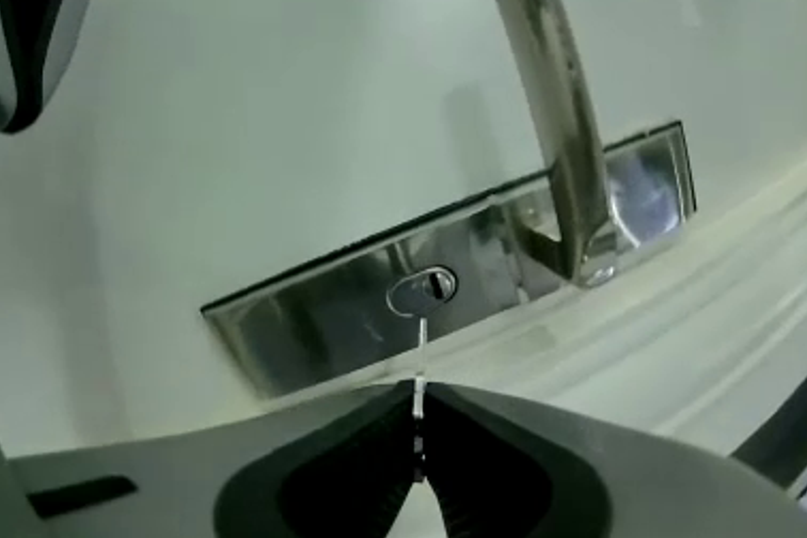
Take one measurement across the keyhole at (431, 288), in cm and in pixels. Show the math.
Physical size ≈ 3.9 cm
Edges: (392, 308), (455, 277)
Size in pixels = √((455 − 392)² + (308 − 277)²) = 70 px
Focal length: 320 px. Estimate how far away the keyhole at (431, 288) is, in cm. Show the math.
Depth = focal length × physical size / size in pixels = 320 × 3.9 / 70 = 17.8 cm
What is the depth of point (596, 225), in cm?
12.1
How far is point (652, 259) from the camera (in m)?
0.192
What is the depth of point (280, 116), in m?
0.162
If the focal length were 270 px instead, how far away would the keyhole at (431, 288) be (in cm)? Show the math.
Depth = focal length × physical size / size in pixels = 270 × 3.9 / 70 = 15.0 cm
